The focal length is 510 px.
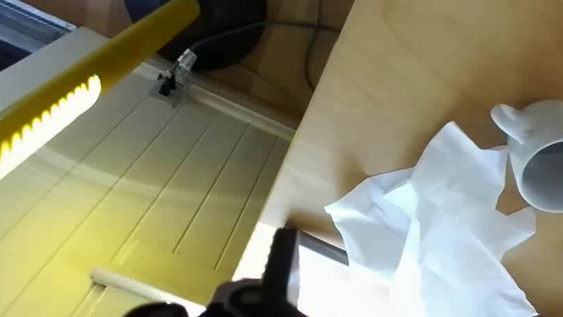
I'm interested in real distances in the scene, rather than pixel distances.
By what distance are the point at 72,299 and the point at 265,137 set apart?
0.652m

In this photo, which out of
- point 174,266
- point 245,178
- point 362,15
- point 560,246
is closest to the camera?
point 362,15

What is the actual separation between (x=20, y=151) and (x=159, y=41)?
461mm

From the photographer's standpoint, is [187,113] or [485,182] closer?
[485,182]

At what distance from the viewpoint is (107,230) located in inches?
36.99

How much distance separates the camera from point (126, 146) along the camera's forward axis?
113.0 centimetres

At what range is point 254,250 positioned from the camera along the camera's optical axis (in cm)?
70.4

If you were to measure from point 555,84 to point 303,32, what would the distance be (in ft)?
2.829

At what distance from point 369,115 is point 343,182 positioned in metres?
0.096

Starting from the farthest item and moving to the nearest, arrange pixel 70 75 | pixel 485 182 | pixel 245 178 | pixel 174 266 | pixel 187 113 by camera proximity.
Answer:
pixel 187 113 → pixel 245 178 → pixel 174 266 → pixel 70 75 → pixel 485 182

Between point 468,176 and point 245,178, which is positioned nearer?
point 468,176

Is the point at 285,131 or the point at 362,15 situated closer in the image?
the point at 362,15

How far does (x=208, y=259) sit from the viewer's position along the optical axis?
96.6 centimetres

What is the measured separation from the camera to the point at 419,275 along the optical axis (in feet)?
1.770

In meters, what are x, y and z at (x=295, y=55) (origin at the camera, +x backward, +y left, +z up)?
(-1.321, -0.039, 0.265)

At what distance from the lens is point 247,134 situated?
4.325 feet

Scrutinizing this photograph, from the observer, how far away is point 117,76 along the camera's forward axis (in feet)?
3.066

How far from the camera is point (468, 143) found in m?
0.526

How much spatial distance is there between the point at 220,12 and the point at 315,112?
788 millimetres

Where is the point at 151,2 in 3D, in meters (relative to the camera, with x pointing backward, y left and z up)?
(-1.304, 0.312, 0.379)

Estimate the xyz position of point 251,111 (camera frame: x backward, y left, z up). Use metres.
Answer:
(-1.362, 0.076, 0.124)

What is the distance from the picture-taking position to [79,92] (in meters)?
0.819

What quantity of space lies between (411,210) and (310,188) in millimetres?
127
